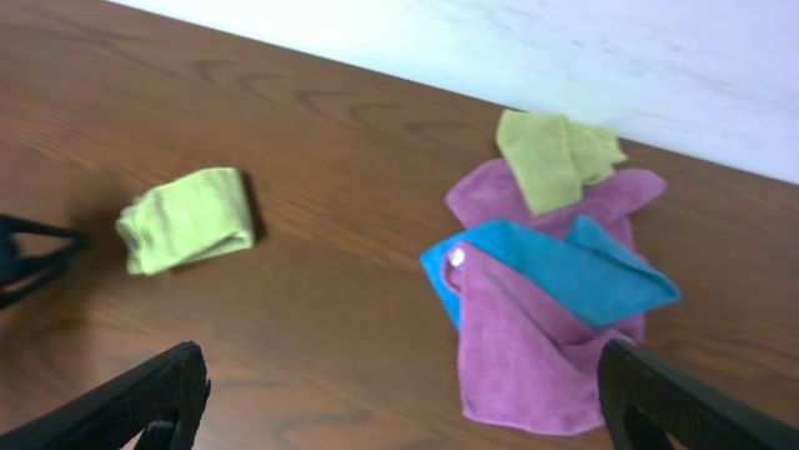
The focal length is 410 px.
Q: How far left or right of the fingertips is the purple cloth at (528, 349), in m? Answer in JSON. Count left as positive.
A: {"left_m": -0.149}
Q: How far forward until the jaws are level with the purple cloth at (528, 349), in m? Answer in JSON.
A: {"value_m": 0.289}
